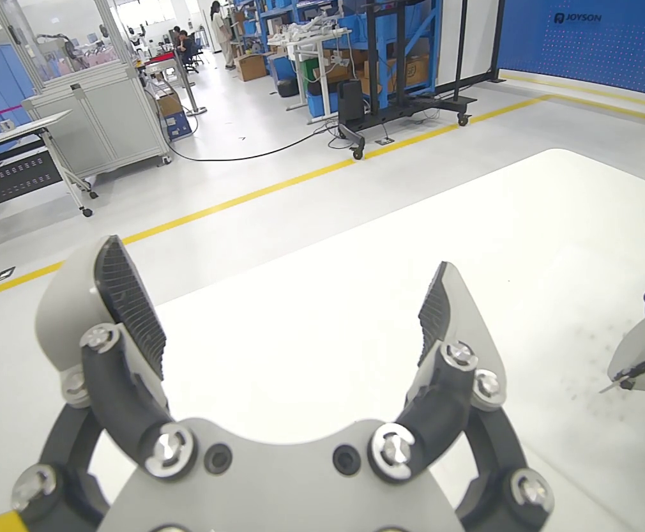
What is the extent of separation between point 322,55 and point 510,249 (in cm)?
296.7

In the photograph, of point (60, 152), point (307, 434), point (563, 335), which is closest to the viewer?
point (307, 434)

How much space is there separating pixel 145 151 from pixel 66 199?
0.842m

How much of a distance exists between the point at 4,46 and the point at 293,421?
9.601 meters

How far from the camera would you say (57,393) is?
112.3 centimetres

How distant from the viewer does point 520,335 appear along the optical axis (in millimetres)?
372

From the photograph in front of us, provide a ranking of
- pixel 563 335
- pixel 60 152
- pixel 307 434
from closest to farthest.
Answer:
pixel 307 434 < pixel 563 335 < pixel 60 152

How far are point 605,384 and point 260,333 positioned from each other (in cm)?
37.5

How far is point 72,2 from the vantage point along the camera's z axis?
200.9cm

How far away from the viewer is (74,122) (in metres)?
2.302

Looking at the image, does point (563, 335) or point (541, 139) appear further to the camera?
point (541, 139)

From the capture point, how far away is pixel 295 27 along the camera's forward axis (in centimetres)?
271.8

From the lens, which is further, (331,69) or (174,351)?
(331,69)

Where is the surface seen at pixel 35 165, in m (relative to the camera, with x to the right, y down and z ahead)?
(-2.245, -0.779, 2.042)

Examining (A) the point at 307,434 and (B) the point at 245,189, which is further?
(B) the point at 245,189

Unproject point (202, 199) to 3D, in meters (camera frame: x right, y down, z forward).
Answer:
(-0.874, -0.486, 2.139)

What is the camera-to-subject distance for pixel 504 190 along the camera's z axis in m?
0.577

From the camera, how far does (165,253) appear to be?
172.4 centimetres

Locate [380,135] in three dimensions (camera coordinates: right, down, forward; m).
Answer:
(0.476, -1.069, 2.513)

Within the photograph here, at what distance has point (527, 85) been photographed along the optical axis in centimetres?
292.9

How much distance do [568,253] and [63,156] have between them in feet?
11.306

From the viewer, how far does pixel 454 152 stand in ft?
7.007

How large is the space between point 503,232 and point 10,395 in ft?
6.025
